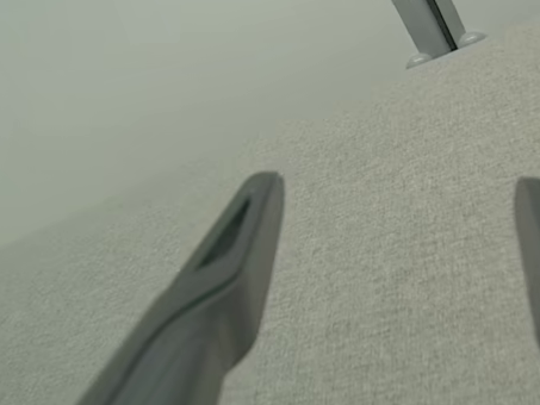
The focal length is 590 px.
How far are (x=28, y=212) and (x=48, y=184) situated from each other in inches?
3.50

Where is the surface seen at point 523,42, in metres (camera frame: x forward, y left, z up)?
(0.343, -0.161, 0.103)

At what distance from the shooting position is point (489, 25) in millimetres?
641

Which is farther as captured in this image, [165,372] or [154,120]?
[154,120]

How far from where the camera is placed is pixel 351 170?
1.081ft

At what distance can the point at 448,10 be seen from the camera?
646 mm

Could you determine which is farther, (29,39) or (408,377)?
(29,39)

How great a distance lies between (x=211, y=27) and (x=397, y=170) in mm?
506

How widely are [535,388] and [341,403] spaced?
72 millimetres

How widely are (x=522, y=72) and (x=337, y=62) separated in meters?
0.435

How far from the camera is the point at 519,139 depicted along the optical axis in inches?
10.24

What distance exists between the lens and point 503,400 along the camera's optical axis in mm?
176

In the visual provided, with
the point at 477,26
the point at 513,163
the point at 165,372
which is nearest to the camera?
the point at 165,372

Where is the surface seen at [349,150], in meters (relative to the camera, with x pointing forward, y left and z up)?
(0.349, -0.048, 0.031)

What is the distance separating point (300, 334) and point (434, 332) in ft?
0.209

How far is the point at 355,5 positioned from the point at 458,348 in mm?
556

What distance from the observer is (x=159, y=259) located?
385 millimetres

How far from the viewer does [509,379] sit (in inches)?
7.03

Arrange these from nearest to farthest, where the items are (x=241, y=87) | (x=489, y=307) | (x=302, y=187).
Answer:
(x=489, y=307) → (x=302, y=187) → (x=241, y=87)

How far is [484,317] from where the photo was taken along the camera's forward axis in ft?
0.657

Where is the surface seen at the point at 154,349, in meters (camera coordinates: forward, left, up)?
(0.078, 0.014, -0.018)

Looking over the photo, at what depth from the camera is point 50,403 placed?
333mm
